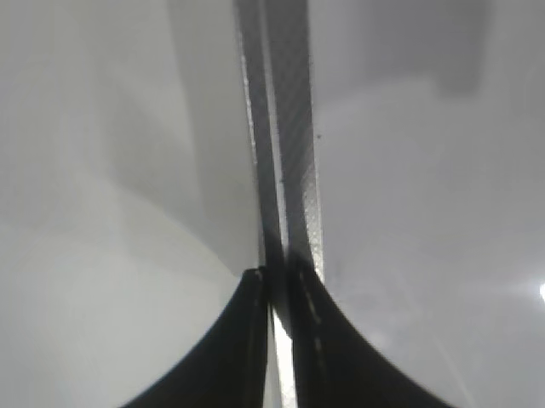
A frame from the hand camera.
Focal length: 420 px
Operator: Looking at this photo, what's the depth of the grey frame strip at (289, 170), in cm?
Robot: Approximately 12.5 centimeters.
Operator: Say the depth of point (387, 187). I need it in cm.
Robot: 13.0 centimeters, roughly.
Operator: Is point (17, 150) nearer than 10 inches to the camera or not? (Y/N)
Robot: Y
